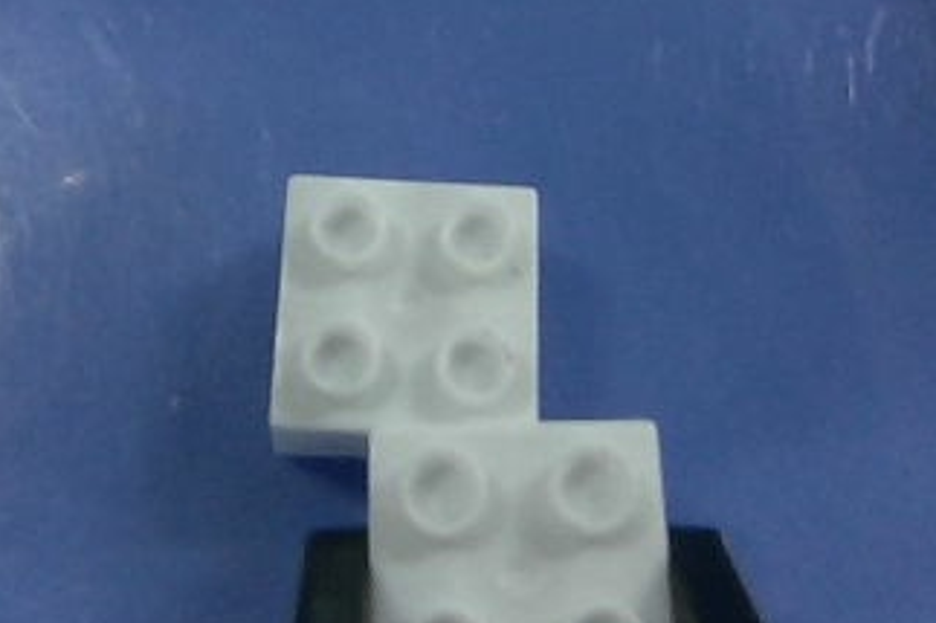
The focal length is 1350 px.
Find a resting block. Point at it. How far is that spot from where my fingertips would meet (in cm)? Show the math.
Where the fingertips would meet: pixel (513, 612), depth ≈ 16.0 cm
Resting block: pixel (404, 325), depth ≈ 16.6 cm
Ahead = object depth - fingertip depth = 16.6 - 16.0 = 0.6 cm
Right of the fingertips ≈ -1.3 cm
Down from the fingertips ≈ -3.3 cm
Total distance = √(ahead² + right² + down²) = √(0.6² + (-1.3)² + (-3.3)²) = 3.6 cm
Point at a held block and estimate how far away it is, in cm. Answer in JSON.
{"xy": [517, 575], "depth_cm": 14.4}
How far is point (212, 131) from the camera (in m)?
0.20
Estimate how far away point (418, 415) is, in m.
0.16
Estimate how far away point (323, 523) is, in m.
0.17
